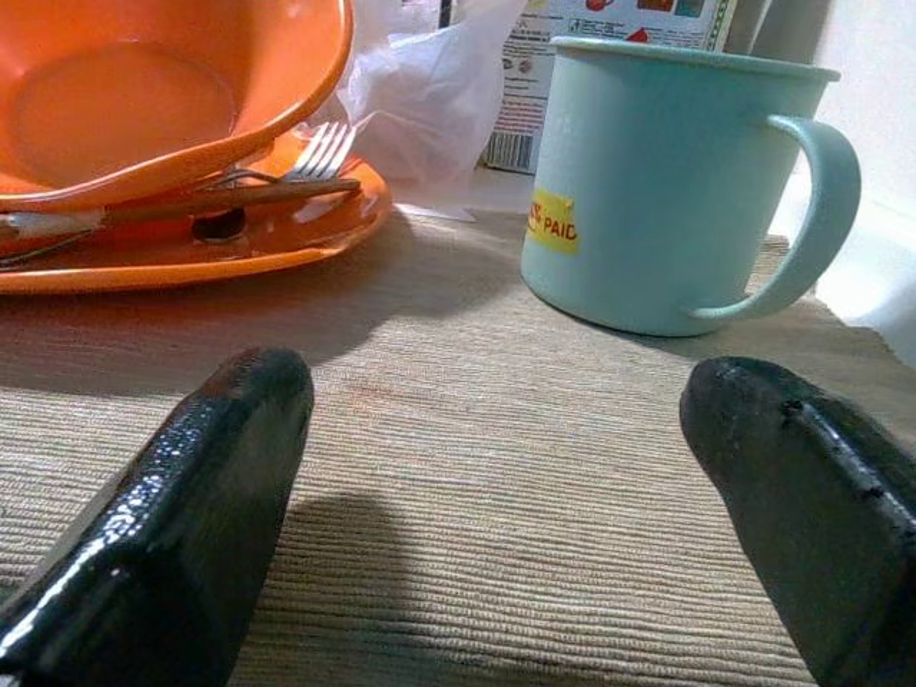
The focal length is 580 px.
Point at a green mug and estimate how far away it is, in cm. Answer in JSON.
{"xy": [669, 146], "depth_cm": 15.5}
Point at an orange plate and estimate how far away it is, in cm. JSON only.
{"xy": [145, 268], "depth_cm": 13.3}
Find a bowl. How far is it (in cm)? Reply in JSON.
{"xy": [132, 99], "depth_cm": 24.1}
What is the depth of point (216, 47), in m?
0.247
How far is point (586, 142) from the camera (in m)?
0.168
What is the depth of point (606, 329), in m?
0.185
